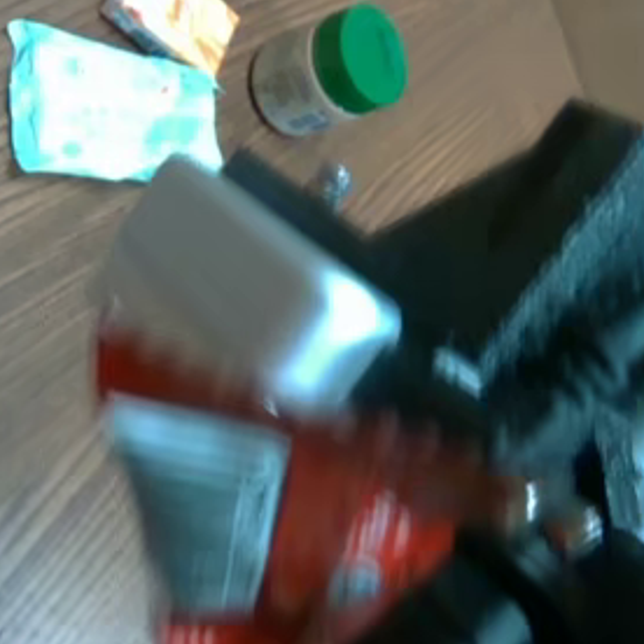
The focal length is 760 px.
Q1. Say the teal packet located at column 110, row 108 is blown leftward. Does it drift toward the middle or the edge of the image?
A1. The edge.

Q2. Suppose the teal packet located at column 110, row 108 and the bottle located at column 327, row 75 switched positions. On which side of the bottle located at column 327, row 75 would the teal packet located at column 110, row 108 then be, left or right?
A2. Right.

